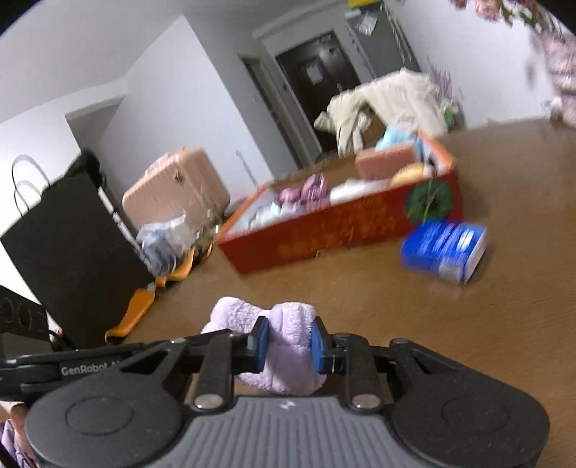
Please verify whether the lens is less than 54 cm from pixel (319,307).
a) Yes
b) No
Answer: a
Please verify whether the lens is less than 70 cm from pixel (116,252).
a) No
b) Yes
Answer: b
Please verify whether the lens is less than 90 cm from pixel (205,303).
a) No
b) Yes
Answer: b
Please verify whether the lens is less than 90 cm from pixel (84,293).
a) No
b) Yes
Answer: b
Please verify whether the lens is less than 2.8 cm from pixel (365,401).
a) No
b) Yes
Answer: a
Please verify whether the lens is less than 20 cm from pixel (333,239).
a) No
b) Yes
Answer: a
